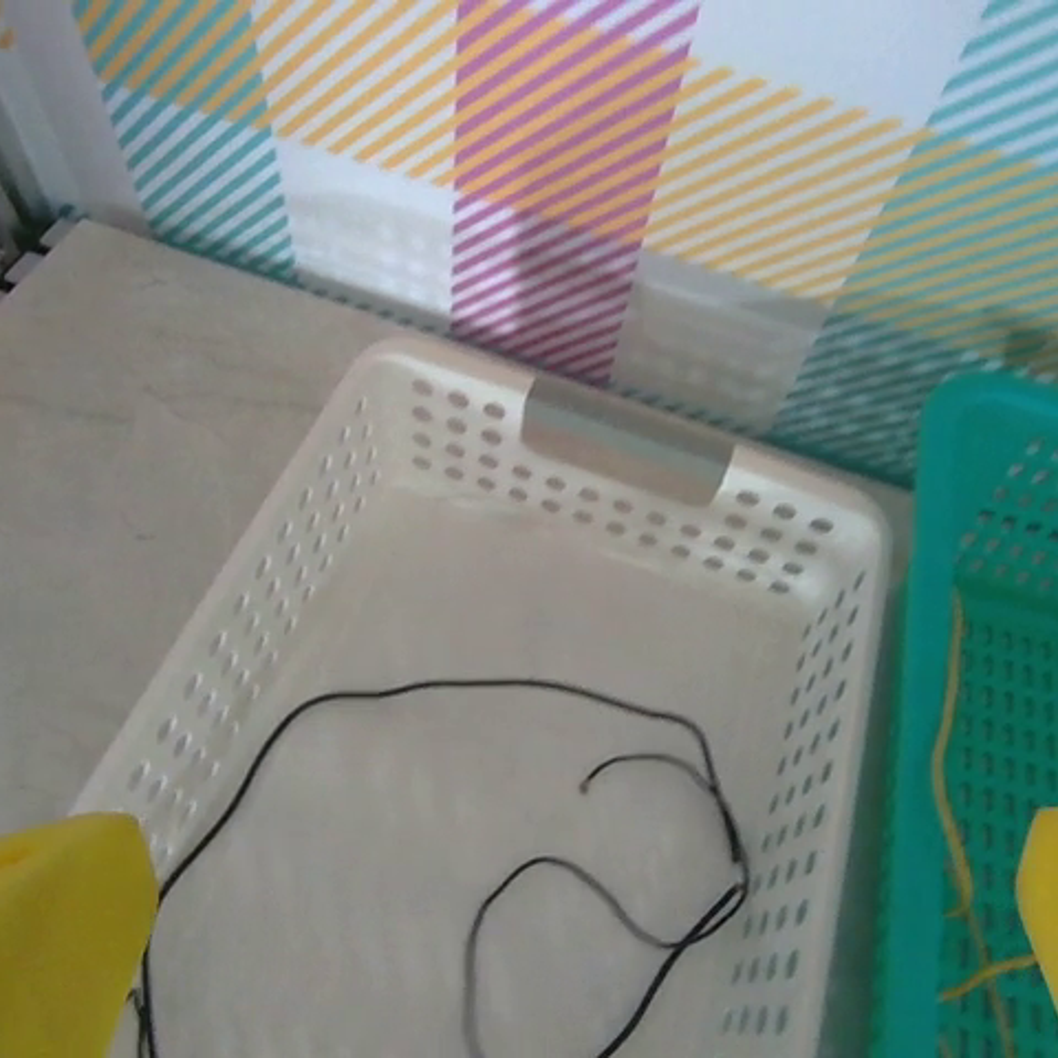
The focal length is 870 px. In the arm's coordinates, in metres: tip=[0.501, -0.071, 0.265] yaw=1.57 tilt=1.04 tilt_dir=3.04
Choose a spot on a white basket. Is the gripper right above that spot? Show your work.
White basket: pixel (624, 441)
Spot straight below the gripper: (469, 1017)
Offset right in the image ≈ 0.043 m
Offset up in the image ≈ 0.185 m
Image right, in the arm's axes = (cos(yaw), sin(yaw)) = (cos(1.57), sin(1.57)) = (0.001, 1.000)
Image up, in the arm's axes = (-sin(yaw), cos(yaw)) = (-1.000, 0.001)
Move = offset right * image right + offset up * image up = 0.043 * (0.001, 1.000) + 0.185 * (-1.000, 0.001) = (-0.185, 0.043) m
New position = tip + move = (0.501, -0.071) + (-0.185, 0.043) = (0.316, -0.028) m
Distance to move = sqrt((-0.185)^2 + 0.043^2) = 0.190 m
Lined up (within 0.02 m)? 0.190 >= 0.02, so no
